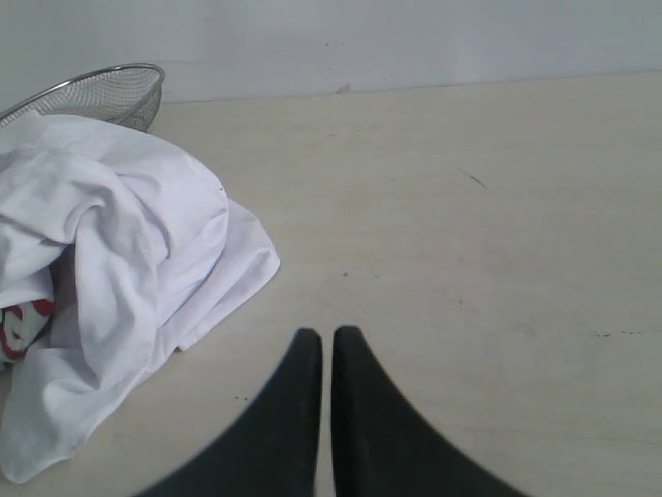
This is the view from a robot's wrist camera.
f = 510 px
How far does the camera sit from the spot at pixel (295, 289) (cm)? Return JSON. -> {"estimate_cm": 40}
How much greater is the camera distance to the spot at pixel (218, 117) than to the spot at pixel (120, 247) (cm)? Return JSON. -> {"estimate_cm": 39}
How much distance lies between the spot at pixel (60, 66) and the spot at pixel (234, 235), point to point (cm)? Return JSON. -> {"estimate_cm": 54}
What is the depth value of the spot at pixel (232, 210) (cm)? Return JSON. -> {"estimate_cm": 49}
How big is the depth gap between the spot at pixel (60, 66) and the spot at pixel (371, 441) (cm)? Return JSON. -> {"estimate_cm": 73}
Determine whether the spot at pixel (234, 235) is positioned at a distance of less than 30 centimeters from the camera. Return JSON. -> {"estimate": false}
